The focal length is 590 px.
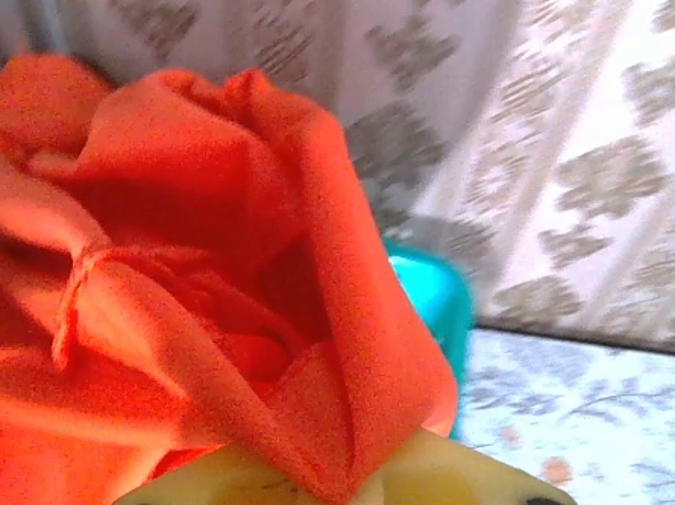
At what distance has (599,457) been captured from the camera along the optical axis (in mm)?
427

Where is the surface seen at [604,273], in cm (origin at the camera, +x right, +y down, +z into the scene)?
(19.9, 1.6, 44.4)

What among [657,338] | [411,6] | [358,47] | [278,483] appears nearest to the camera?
[278,483]

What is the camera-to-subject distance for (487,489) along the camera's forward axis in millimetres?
67

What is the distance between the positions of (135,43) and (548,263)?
0.320 metres

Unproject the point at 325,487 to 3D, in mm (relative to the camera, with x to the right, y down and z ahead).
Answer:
(-1, 27, 68)

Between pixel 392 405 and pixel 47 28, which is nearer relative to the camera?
pixel 392 405

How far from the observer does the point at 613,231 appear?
408 millimetres

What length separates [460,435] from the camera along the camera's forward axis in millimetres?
427

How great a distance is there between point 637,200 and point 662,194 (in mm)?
15

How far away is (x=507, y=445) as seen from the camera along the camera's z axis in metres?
0.426

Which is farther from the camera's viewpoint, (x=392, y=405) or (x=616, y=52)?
(x=616, y=52)

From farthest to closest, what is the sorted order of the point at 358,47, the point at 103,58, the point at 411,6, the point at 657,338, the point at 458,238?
the point at 657,338 > the point at 458,238 > the point at 103,58 > the point at 358,47 > the point at 411,6

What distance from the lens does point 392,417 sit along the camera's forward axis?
84 millimetres

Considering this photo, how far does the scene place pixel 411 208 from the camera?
1.357ft

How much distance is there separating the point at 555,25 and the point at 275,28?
5.82 inches

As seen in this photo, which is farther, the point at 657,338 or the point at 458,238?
the point at 657,338

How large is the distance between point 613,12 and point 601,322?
27.6 centimetres

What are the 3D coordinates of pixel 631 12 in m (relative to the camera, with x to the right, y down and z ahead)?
(0.148, -0.120, 0.290)

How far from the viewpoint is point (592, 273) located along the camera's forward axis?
44.5cm

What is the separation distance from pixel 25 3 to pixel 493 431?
40.3cm

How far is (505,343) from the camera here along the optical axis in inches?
18.84
